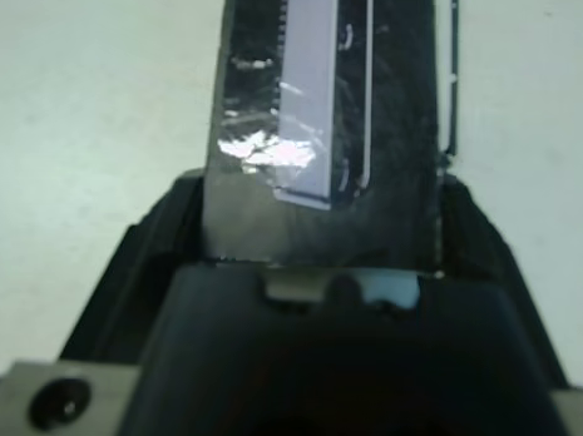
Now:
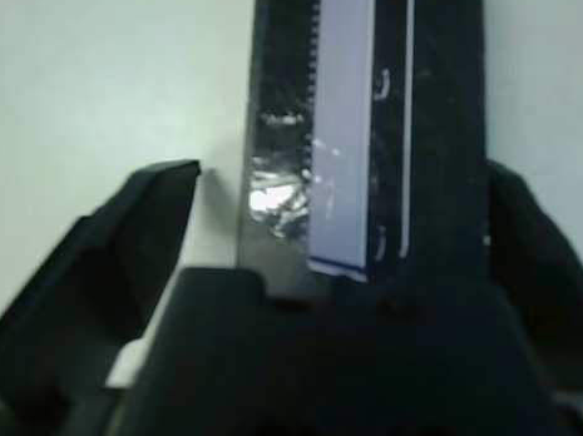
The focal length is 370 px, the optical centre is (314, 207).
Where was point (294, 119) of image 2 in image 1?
moved
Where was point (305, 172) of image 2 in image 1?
moved
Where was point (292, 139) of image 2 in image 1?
moved
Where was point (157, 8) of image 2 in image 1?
out of view
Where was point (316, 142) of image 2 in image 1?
moved
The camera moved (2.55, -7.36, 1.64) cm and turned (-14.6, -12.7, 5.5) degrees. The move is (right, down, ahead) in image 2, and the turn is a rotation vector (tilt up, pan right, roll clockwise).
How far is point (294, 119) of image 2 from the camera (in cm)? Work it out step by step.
Match in image 1: it moved, so can't triangulate
Depth ≈ 8.8 cm
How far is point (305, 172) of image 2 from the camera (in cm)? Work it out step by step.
Match in image 1: it moved, so can't triangulate
Depth ≈ 8.6 cm
